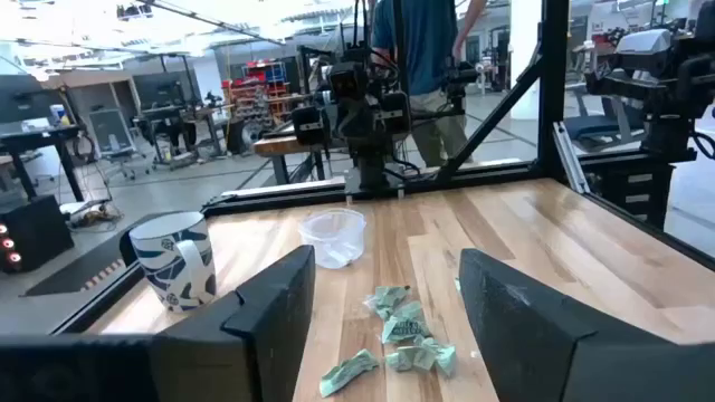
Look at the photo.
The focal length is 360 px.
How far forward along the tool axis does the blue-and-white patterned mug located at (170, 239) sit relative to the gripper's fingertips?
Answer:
26.8 centimeters from the fingertips.
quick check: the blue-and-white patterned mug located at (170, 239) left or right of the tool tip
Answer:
From what I can see, left.
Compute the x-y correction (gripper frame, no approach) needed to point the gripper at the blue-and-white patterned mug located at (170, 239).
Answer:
Shift 22.4 centimeters left and 11.9 centimeters down.
